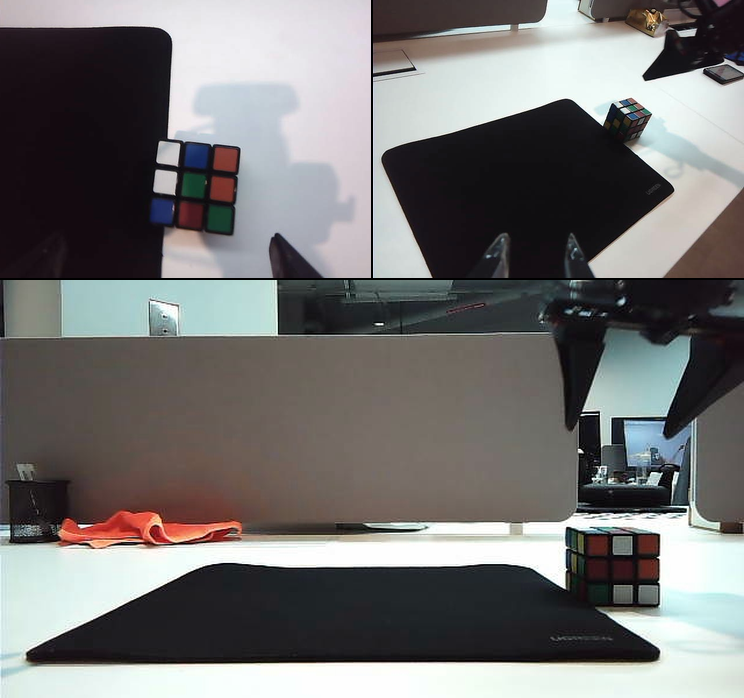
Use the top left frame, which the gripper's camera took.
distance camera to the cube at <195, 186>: 181 mm
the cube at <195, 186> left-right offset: Right: 8 mm
